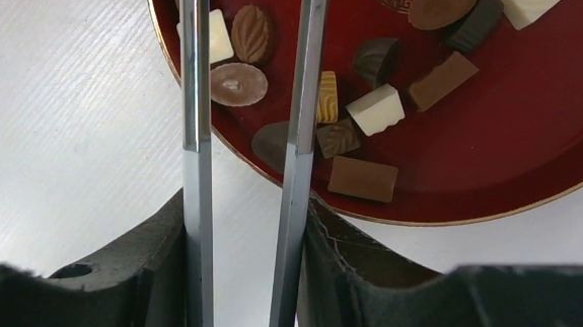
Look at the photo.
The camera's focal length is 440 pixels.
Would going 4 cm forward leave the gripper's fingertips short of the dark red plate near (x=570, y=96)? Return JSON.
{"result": true}
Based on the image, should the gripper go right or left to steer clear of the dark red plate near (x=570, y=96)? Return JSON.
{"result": "left"}
